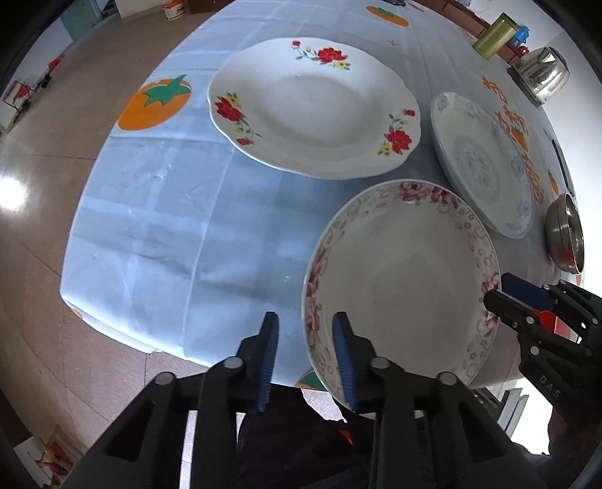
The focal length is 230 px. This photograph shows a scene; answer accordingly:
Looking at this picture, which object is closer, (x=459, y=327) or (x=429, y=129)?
(x=459, y=327)

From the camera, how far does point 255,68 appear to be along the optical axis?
6.01 inches

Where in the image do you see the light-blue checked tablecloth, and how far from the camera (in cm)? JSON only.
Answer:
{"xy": [158, 211], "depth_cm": 14.9}

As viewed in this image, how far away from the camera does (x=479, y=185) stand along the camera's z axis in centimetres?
18.4

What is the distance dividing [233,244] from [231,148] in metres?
0.078

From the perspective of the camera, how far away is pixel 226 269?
15.1 centimetres

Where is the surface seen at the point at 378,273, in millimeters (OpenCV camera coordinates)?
(53, 10, 156)

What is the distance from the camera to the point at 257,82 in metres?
0.159

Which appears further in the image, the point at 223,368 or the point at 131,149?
the point at 131,149

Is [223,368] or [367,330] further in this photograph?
[367,330]

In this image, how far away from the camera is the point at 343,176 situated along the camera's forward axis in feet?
0.445

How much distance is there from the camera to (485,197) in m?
0.183

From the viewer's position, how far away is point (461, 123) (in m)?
0.187

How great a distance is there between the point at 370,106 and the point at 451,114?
4.18 inches

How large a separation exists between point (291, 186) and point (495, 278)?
187 mm

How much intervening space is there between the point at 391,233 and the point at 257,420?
0.375 m

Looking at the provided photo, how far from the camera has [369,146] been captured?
16.1cm

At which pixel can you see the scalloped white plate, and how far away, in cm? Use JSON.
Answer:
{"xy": [312, 105], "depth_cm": 17.0}

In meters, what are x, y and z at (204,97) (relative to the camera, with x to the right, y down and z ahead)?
(-0.094, -0.152, 0.164)
